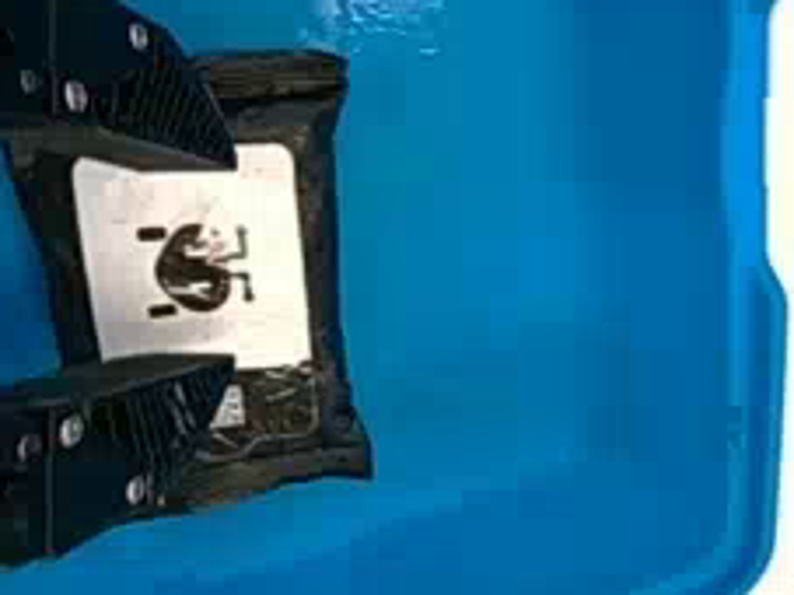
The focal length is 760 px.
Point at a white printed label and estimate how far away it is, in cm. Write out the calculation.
Pixel: (190, 236)
Edges: (90, 274), (299, 252)
Apparent size = √((299 - 90)² + (274 - 252)²) = 210 px
Actual size ≈ 5.6 cm
Depth = focal length × actual size / apparent size = 760 × 5.6 / 210 = 20.3 cm
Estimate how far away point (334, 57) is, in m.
0.220
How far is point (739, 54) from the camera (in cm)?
20.0
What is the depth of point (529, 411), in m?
0.298
